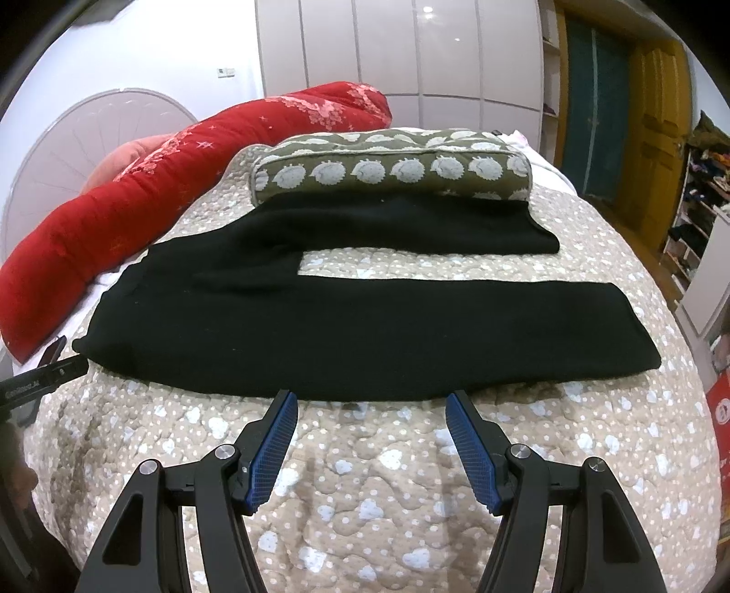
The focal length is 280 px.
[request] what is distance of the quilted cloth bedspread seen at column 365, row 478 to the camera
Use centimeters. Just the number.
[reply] 13.4
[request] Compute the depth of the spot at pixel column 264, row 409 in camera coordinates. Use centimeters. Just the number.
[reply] 16.7
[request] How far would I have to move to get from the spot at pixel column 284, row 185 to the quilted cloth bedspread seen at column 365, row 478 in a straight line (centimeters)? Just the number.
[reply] 33.9
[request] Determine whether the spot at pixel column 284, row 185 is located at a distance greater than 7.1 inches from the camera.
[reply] yes
